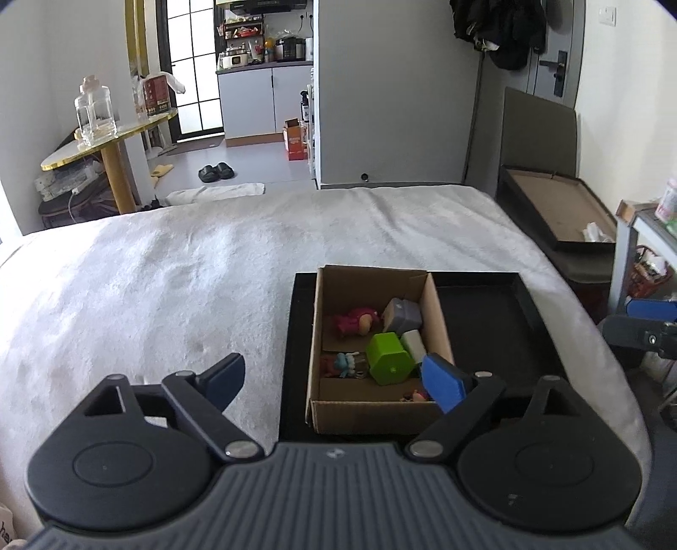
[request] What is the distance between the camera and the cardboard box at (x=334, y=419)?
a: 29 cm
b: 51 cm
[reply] a: 29 cm
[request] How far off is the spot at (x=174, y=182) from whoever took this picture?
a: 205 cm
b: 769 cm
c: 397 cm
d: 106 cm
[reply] a: 205 cm
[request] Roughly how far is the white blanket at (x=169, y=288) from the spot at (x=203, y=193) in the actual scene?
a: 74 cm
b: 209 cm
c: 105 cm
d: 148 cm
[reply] d: 148 cm
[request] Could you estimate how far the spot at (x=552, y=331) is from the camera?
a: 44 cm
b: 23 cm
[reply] a: 44 cm
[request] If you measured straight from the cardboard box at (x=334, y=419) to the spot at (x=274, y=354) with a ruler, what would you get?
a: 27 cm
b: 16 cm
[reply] b: 16 cm
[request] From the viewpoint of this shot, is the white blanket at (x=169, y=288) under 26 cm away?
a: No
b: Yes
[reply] a: No
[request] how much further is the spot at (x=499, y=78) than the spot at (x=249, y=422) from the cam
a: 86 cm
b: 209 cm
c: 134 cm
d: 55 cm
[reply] a: 86 cm
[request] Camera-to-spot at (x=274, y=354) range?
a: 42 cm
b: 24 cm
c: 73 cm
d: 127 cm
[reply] a: 42 cm
